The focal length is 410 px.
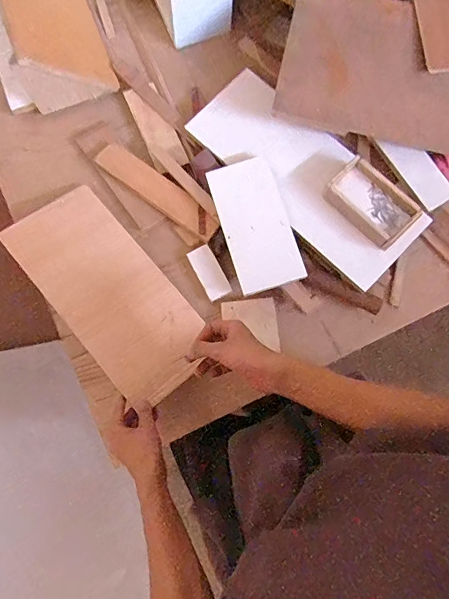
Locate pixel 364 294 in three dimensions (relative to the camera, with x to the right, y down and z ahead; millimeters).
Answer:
(237, -8, 697)

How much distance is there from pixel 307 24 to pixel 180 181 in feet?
1.12

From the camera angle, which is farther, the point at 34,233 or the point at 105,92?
the point at 105,92

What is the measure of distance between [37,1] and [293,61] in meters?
0.51

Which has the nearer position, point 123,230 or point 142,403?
point 142,403

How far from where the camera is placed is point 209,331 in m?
0.57

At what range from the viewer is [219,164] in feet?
2.41

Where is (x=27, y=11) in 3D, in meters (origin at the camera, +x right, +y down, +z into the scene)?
(-0.372, -0.543, 0.777)

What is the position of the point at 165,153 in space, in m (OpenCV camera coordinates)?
(-0.109, -0.268, 0.755)

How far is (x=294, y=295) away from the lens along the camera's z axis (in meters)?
0.70

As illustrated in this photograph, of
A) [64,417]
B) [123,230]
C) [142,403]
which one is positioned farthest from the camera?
[64,417]

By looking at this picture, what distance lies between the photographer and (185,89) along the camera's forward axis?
789 mm

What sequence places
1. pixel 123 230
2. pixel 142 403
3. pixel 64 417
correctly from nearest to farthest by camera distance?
pixel 142 403, pixel 123 230, pixel 64 417

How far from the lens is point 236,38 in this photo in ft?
2.58

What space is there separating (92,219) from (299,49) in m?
0.47

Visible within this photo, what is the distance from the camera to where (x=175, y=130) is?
0.77 meters

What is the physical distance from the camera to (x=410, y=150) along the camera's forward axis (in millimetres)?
694

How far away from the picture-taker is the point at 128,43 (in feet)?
2.66

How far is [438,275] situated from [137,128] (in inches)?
23.99

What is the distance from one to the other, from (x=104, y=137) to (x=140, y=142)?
6.8 cm

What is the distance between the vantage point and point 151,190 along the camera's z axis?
2.449 ft

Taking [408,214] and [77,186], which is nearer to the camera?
[408,214]
